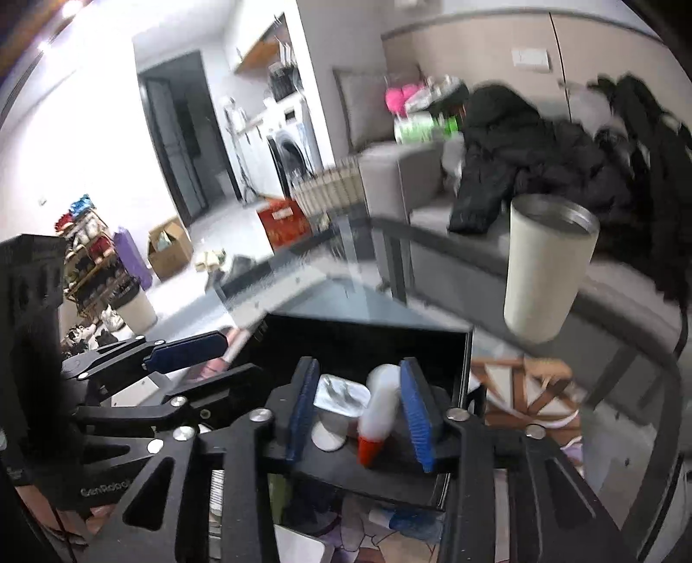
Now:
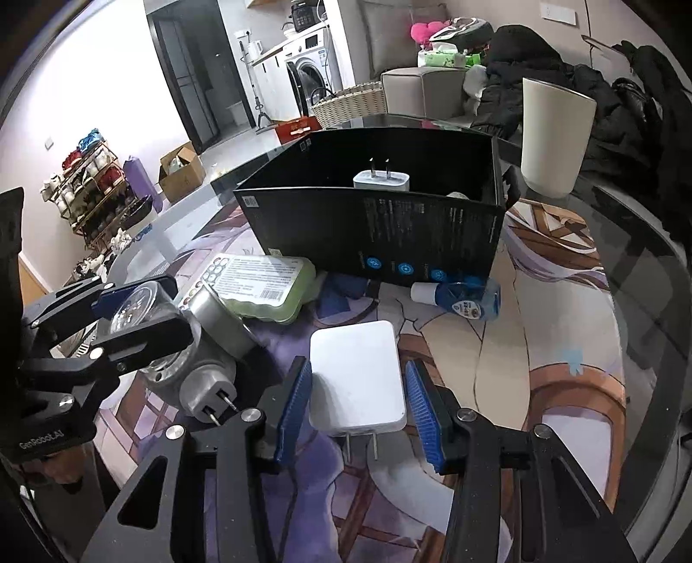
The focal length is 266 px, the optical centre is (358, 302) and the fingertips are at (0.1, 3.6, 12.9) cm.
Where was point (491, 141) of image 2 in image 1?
[465, 337]
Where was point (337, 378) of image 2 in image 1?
out of view
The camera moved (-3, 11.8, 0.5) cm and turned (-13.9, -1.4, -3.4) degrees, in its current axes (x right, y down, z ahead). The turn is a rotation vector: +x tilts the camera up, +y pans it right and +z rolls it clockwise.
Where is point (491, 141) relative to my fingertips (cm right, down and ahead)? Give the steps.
Match in image 1: (465, 337)
Lens distortion: too large to triangulate
Estimated depth ≈ 16.1 cm
Right of the camera ≈ 10.4 cm
Down from the camera ≈ -12.6 cm
Offset = (right, down, depth) − fingertips = (10.4, -12.6, 16.1) − (0.1, 3.6, 12.9) = (10.3, -16.2, 3.2) cm
Is that point where the fingertips would close? no
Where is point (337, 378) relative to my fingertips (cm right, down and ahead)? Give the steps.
Match in image 1: out of view, so can't triangulate
Estimated depth ≈ 12.2 cm
Right of the camera = (x − centre x) × depth / focal length = (337 − 358) × 12.2 / 266 = -1.0 cm
Down from the camera = (y − centre y) × depth / focal length = (378 − 302) × 12.2 / 266 = 3.5 cm
Offset = (right, down, depth) − fingertips = (-1.0, 3.5, 12.2) − (0.1, 3.6, 12.9) = (-1.1, -0.1, -0.7) cm
Is that point where the fingertips would close? yes
